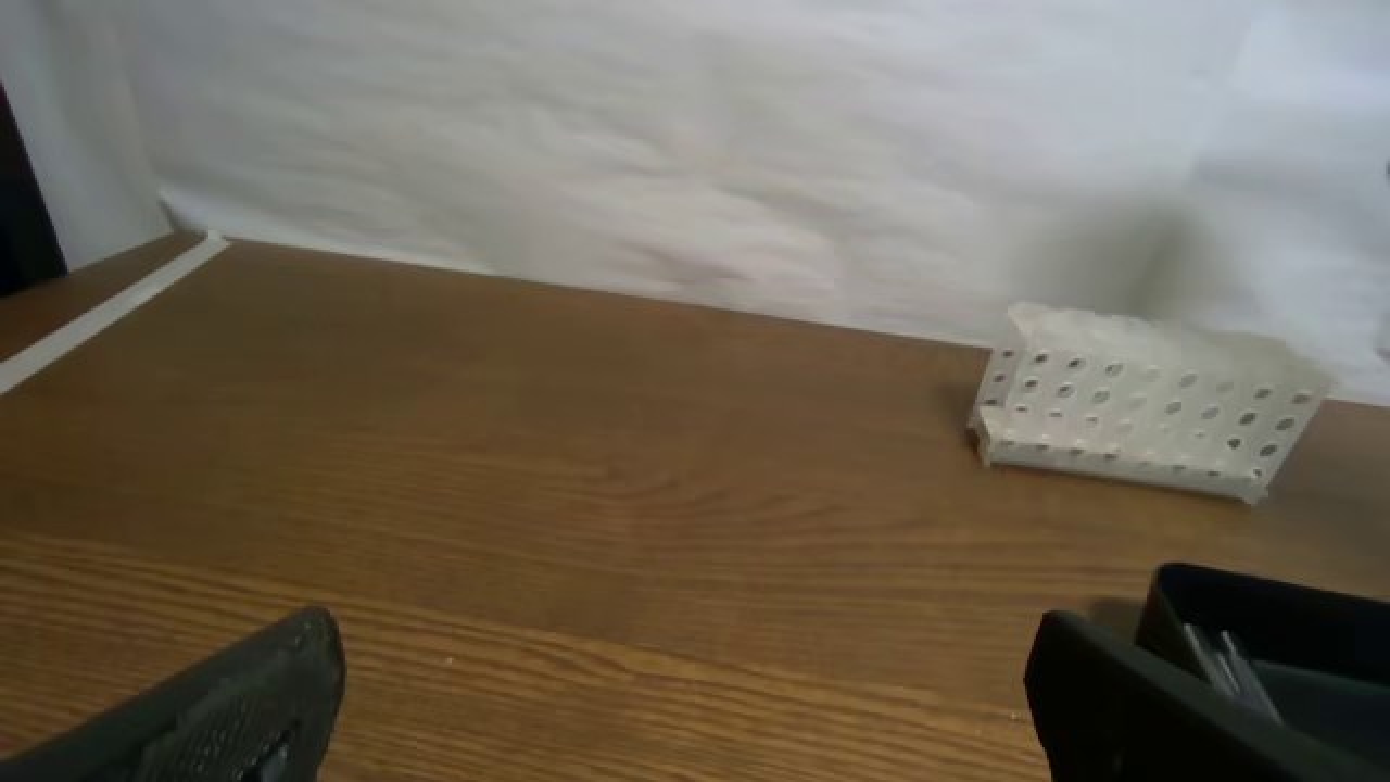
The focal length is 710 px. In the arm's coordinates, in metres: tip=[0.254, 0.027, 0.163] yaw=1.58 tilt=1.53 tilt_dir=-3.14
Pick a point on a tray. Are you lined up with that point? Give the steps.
Tray: at (1304, 620)
Spot straight below the gripper: below the picture
Error right in the picture ≈ 0.293 m
Error up in the picture ≈ 0.180 m
Picture right, in the arm's axes = (cos(yaw), sin(yaw)) = (cos(1.58), sin(1.58)) = (-0.009, 1.000)
Picture up, in the arm's axes = (-sin(yaw), cos(yaw)) = (-1.000, -0.009)
Move = error right * picture right + error up * picture up = 0.293 * (-0.009, 1.000) + 0.180 * (-1.000, -0.009) = (-0.183, 0.291) m
Goal = tip + move = (0.254, 0.027) + (-0.183, 0.291) = (0.071, 0.318) m
Distance to move = sqrt((-0.183)^2 + 0.291^2) = 0.344 m
Lined up (within 0.02 m)? 0.344 >= 0.02, so no
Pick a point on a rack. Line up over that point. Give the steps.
Rack: at (1141, 402)
Spot straight below the gripper: below the picture
Error right in the picture ≈ 0.278 m
Error up in the picture ≈ 0.323 m
Picture right, in the arm's axes = (cos(yaw), sin(yaw)) = (cos(1.58), sin(1.58)) = (-0.009, 1.000)
Picture up, in the arm's axes = (-sin(yaw), cos(yaw)) = (-1.000, -0.009)
Move = error right * picture right + error up * picture up = 0.278 * (-0.009, 1.000) + 0.323 * (-1.000, -0.009) = (-0.326, 0.275) m
Goal = tip + move = (0.254, 0.027) + (-0.326, 0.275) = (-0.072, 0.302) m
Distance to move = sqrt((-0.326)^2 + 0.275^2) = 0.426 m
Lined up already (within 0.02 m)? 0.426 >= 0.02, so no
